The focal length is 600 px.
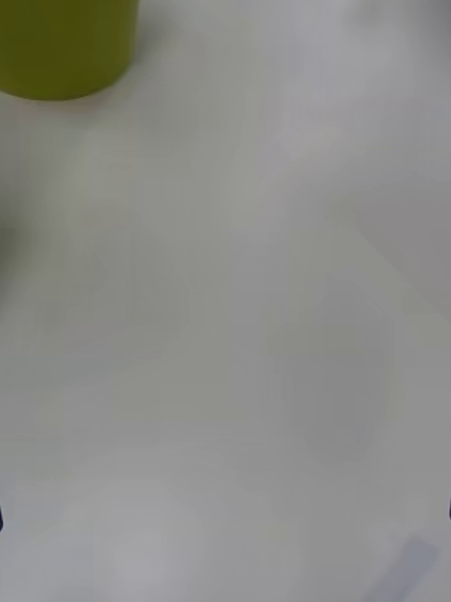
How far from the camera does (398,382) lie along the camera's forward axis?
432mm

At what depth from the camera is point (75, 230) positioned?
0.461m

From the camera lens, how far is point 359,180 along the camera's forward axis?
1.764 ft

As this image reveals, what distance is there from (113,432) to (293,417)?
0.121 metres

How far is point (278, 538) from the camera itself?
358 mm

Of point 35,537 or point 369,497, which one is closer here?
point 35,537

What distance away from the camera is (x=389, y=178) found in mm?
545

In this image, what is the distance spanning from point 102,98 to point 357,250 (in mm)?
266

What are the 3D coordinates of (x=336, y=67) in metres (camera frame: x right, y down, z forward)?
(0.114, -0.239, 0.620)

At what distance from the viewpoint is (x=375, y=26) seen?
2.202 ft

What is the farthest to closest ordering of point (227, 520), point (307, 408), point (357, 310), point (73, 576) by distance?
1. point (357, 310)
2. point (307, 408)
3. point (227, 520)
4. point (73, 576)

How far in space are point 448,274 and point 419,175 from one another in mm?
111

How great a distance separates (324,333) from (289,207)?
0.122 m

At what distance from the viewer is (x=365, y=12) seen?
0.683 meters

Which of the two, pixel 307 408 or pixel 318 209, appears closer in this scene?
pixel 307 408

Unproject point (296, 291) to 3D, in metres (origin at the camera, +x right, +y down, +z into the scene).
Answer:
(0.055, -0.007, 0.462)

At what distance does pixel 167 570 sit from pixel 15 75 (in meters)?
0.413

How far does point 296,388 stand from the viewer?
416mm

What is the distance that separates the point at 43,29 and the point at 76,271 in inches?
7.70

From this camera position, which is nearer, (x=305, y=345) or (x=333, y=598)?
(x=333, y=598)

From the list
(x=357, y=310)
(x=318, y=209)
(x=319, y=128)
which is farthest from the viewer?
(x=319, y=128)

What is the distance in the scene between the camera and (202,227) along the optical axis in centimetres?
48.1

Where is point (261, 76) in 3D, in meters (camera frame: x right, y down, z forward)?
(0.036, -0.220, 0.595)
